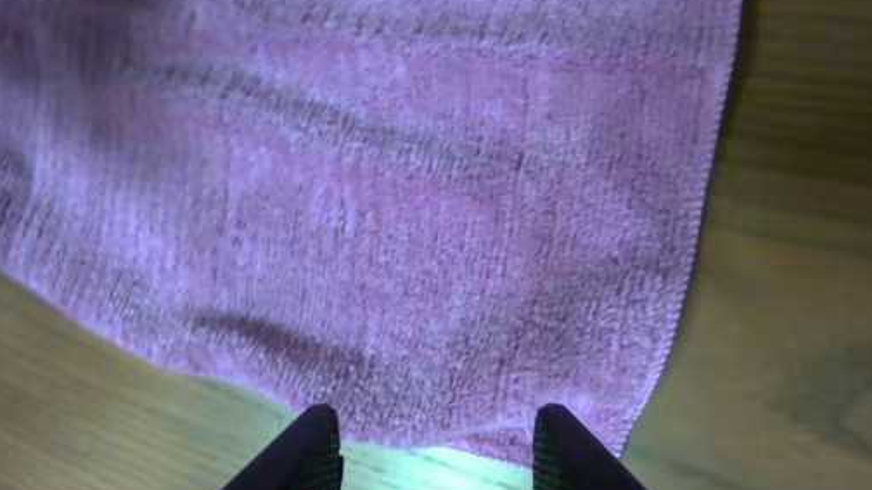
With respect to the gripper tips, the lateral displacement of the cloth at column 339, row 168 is 3.5 centimetres to the left.
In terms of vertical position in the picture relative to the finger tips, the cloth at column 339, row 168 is further up.
